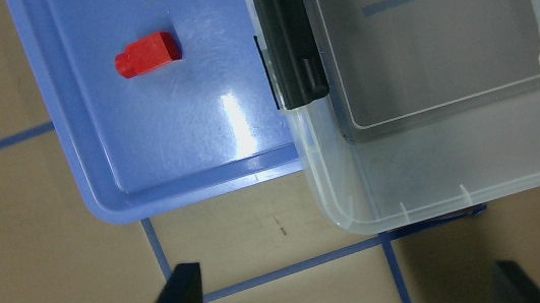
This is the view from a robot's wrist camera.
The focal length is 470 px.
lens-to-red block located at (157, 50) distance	46 centimeters.
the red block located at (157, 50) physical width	3 centimeters.
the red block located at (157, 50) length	6 centimeters.
